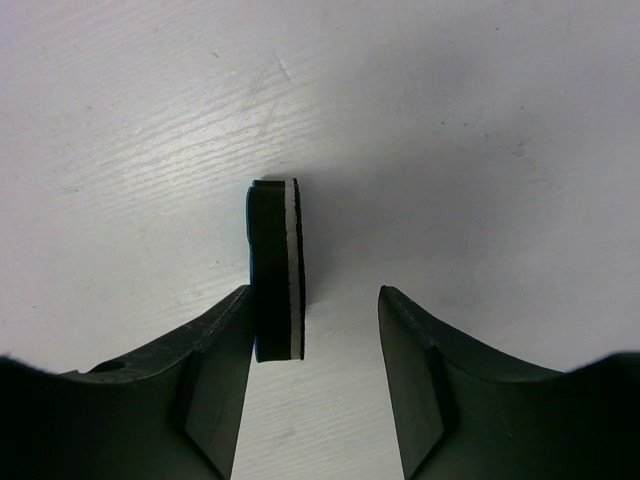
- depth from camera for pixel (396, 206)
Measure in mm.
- Close to 172 millimeters.
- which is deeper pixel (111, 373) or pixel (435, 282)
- Pixel (435, 282) is farther.
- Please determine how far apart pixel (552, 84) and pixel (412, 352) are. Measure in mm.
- ~130 millimeters
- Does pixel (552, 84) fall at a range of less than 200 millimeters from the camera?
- Yes
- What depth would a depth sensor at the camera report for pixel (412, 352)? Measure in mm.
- It's about 93 millimeters away.
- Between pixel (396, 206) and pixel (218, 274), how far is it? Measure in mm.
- Best guess: 88 millimeters.
